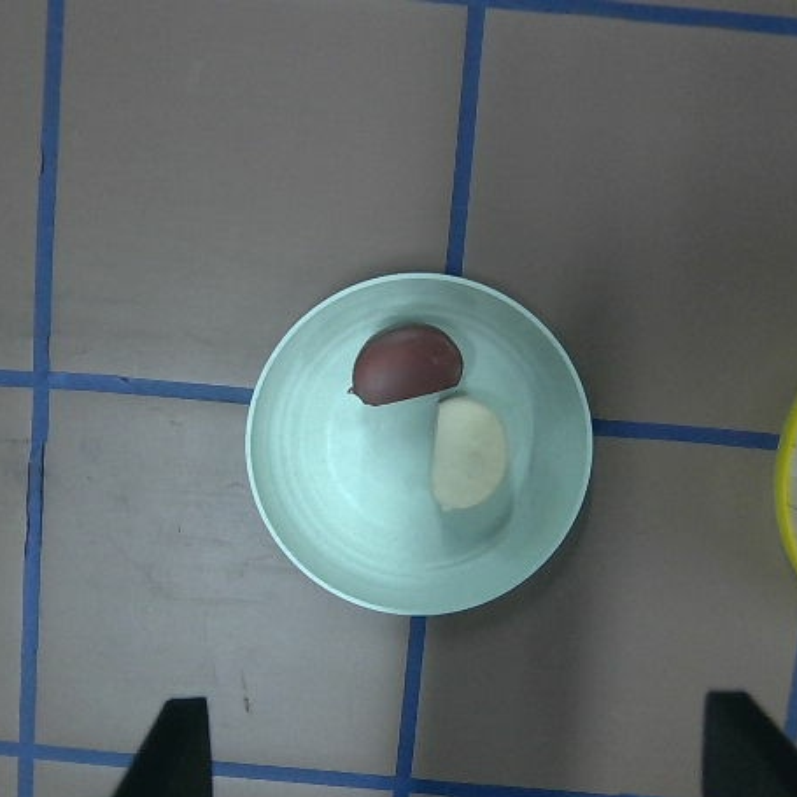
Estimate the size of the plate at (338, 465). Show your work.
Real span ≈ 20.0 cm
Edges: (246, 444), (591, 444)
Apparent span = 591 − 246 = 345 px
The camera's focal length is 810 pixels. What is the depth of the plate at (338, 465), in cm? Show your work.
Depth = focal length × real span ÷ apparent span = 810 × 20.0 ÷ 345 = 47.0 cm
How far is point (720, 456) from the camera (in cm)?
49.2
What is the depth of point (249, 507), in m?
0.500
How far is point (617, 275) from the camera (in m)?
0.481
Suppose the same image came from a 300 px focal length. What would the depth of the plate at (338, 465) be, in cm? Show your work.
Depth = focal length × real span ÷ apparent span = 300 × 20.0 ÷ 345 = 17.4 cm
